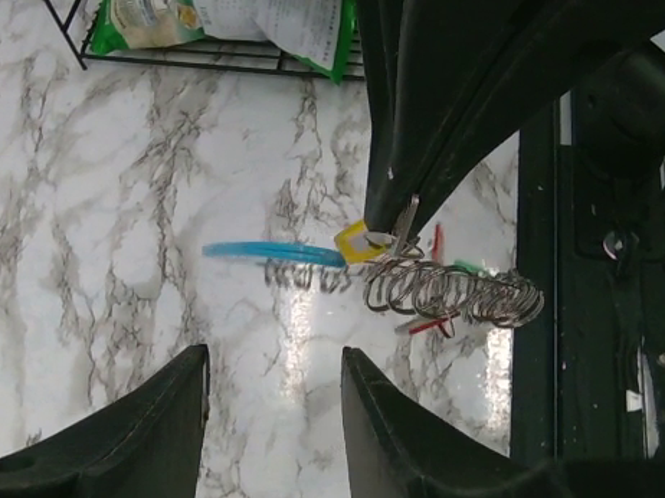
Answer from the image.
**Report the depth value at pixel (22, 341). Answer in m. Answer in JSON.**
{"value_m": 0.476}

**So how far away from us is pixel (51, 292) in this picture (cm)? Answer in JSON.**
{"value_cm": 49.4}

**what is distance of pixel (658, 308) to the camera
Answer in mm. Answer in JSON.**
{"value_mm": 467}

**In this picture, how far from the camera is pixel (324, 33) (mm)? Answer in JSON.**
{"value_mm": 511}

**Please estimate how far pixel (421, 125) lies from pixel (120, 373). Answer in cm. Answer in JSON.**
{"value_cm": 41.4}

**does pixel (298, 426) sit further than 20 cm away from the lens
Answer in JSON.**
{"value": true}

